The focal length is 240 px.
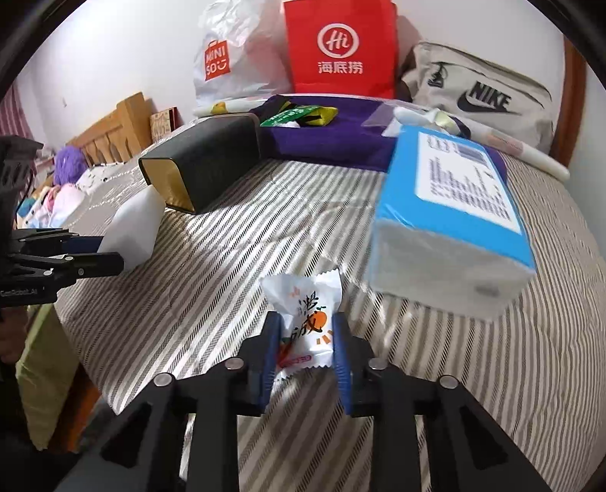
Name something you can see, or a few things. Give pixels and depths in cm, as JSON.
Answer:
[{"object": "tin", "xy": [203, 168], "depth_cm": 19.7}, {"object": "blue tissue pack", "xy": [451, 220], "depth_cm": 9.3}, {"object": "block", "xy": [134, 231], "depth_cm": 14.9}, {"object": "white snack packet", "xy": [305, 316], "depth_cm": 12.0}]

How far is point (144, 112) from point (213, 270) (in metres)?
1.012

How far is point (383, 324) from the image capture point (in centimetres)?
12.4

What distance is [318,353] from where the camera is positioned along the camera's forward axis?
0.109 m

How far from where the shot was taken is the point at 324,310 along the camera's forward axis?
12.2cm

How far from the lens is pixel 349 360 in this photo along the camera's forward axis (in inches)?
3.13

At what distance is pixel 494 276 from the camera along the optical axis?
0.086 metres

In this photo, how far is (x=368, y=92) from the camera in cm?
41.2

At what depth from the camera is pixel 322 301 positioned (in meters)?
0.126

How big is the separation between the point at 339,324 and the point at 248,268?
0.262 feet

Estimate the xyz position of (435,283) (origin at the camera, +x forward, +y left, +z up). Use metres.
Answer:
(0.109, -0.069, -0.019)

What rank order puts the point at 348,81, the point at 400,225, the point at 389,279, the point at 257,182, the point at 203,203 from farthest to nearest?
the point at 348,81
the point at 257,182
the point at 203,203
the point at 389,279
the point at 400,225

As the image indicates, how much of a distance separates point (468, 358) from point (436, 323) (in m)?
0.030

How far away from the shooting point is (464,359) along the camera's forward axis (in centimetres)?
10.1

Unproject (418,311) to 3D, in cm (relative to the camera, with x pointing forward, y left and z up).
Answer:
(12.5, -6.9, -3.9)

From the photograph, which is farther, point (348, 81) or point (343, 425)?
point (348, 81)

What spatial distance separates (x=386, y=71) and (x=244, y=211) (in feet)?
1.395

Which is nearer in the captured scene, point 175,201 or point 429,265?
point 429,265
